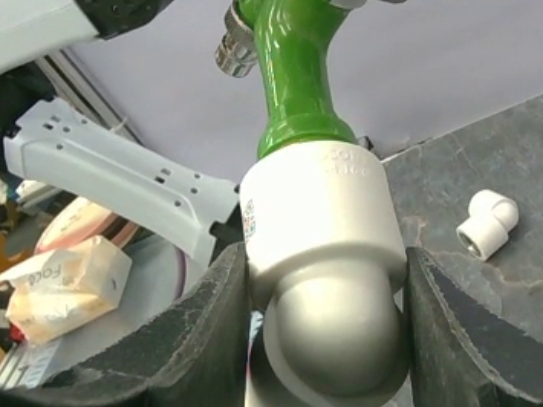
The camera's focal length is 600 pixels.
Prompt: Please report the distance between the lens and the spot at pixel <164, 153>. (Unit: centimetres) Leave out the unit.
Response: 88.0

Prompt: How far off is the spot at pixel <228, 361> from whoever took this picture (centimetres)? Leave out the unit.
Response: 10.4

Prompt: Depth estimate for the spot at pixel <395, 188>, please. (Unit: centimetres) Leave out the unit.
Response: 68.1

Prompt: Please determine how far apart the spot at pixel <98, 3> and the spot at pixel <370, 280> are. (Unit: centimetres) Leave out the unit.
Response: 29.7

Prompt: What's the camera's distance to the spot at pixel <184, 381> (centimetres)? Leave out the unit.
Response: 7.7

Prompt: Pick the nearer of the spot at pixel <370, 280> and the spot at pixel <98, 3>.
Response: spot at pixel <370, 280>

